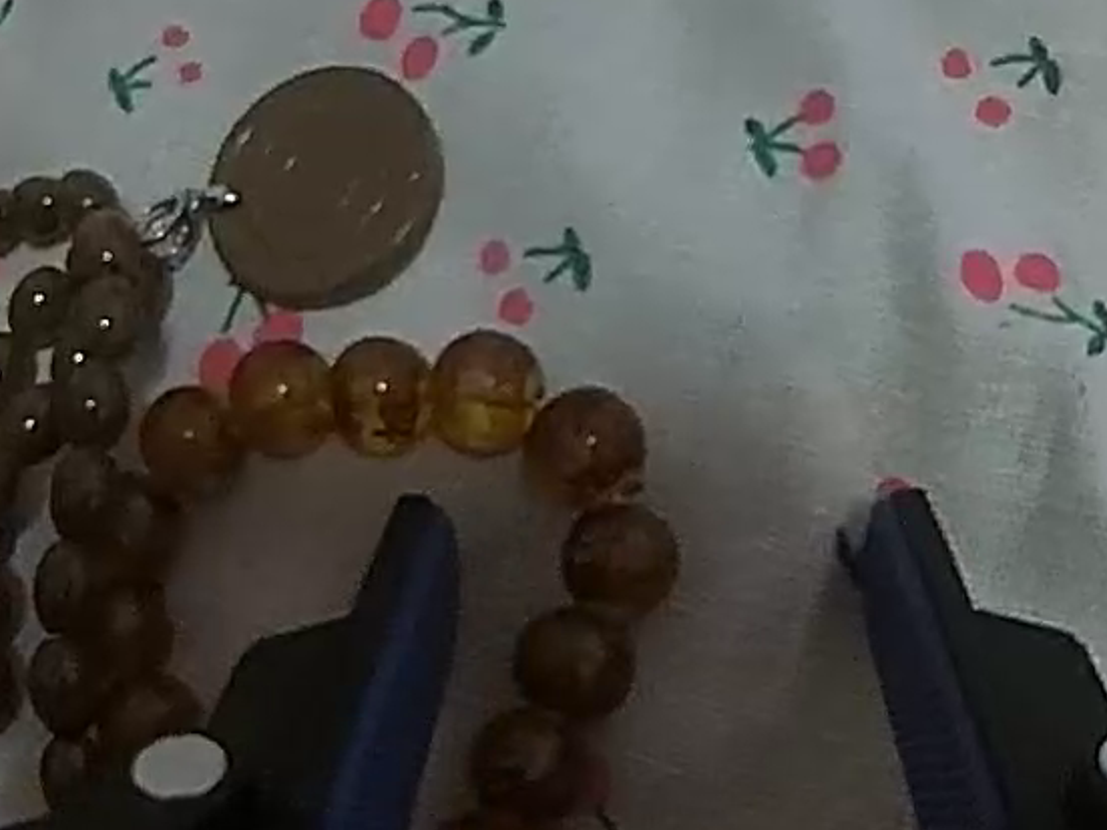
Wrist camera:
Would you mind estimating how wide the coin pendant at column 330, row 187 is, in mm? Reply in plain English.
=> I'd say 29 mm.
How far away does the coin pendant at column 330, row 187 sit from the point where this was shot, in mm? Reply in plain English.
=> That's 135 mm.
